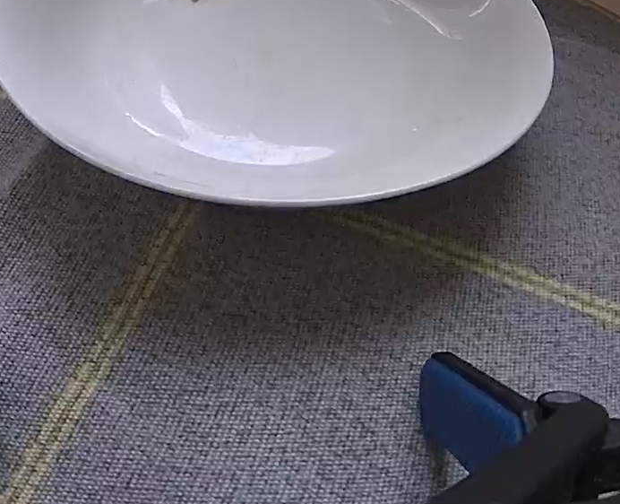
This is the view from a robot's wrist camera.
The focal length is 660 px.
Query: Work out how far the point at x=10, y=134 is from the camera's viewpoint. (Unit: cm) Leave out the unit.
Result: 18.4
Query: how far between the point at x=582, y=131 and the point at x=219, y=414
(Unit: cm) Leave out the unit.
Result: 16.1
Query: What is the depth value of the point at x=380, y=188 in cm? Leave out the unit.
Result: 15.1
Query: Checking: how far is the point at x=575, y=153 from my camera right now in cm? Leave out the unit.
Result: 21.5
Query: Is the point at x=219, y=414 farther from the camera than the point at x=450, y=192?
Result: No.
